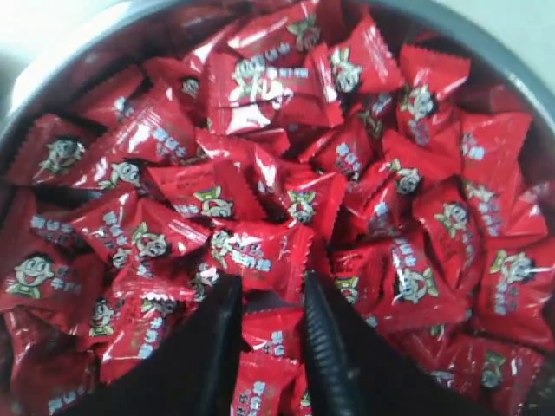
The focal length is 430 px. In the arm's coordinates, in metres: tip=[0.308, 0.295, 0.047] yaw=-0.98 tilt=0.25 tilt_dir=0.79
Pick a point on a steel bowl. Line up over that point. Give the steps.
Steel bowl: pixel (133, 30)
Where the gripper would land: (277, 274)
Error right in the image ≈ -0.051 m
Error up in the image ≈ 0.081 m
Image right, in the arm's axes = (cos(yaw), sin(yaw)) = (cos(-0.98), sin(-0.98)) = (0.557, -0.830)
Image up, in the arm's axes = (-sin(yaw), cos(yaw)) = (0.830, 0.557)
Move = error right × image right + error up × image up = -0.051 × (0.557, -0.830) + 0.081 × (0.830, 0.557) = (0.039, 0.087) m
Goal = tip + move = (0.308, 0.295) + (0.039, 0.087) = (0.347, 0.382) m
Length of the move = √(0.039² + 0.087²) = 0.095 m
Lined up before moving (within 0.02 m)? 0.095 ≥ 0.02, so no
